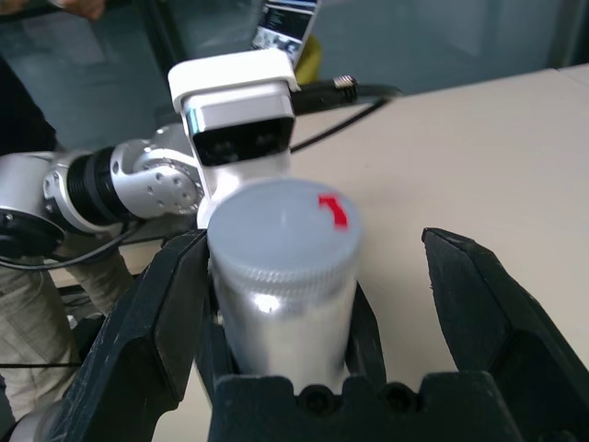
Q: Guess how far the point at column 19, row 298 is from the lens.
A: Approximately 69.0 centimetres
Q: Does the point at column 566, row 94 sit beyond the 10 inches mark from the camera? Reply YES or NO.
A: YES
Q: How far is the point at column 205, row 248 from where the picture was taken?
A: Approximately 12.1 centimetres
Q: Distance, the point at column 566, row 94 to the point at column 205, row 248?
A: Approximately 73.8 centimetres
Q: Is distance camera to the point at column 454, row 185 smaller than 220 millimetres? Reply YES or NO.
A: NO
